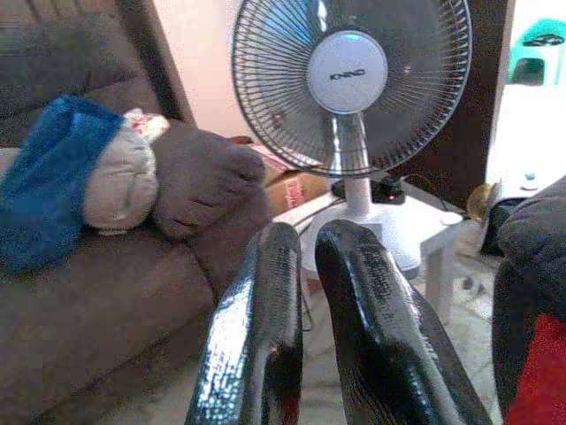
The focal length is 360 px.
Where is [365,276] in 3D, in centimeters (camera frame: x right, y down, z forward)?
(1.5, 1.2, 6.8)

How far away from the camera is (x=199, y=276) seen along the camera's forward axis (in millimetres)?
827

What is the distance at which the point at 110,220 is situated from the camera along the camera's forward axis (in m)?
0.79

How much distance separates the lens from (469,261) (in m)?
1.11

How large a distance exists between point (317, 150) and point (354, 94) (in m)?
0.13

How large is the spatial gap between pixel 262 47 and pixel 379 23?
0.17 m

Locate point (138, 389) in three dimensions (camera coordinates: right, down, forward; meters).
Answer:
(-0.346, 0.421, 0.841)

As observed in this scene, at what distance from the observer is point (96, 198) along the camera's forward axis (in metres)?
0.76

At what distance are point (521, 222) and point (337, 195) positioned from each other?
53.9 centimetres

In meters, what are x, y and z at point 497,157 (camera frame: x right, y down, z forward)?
(0.676, -0.171, 1.126)

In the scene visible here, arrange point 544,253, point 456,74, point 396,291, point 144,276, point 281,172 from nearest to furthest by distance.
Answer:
point 396,291 → point 544,253 → point 456,74 → point 144,276 → point 281,172

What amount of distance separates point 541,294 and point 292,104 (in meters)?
0.42

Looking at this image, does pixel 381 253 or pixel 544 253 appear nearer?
pixel 381 253

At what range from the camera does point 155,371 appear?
0.85m

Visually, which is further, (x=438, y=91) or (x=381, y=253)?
(x=438, y=91)

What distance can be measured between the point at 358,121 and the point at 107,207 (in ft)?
1.84

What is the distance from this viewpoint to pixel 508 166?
44.48 inches

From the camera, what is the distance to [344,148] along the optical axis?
0.58 meters

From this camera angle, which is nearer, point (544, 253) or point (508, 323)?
point (544, 253)

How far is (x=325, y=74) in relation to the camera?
466mm

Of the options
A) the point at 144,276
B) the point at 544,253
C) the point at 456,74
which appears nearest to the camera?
the point at 544,253

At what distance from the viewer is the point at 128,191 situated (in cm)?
77.6
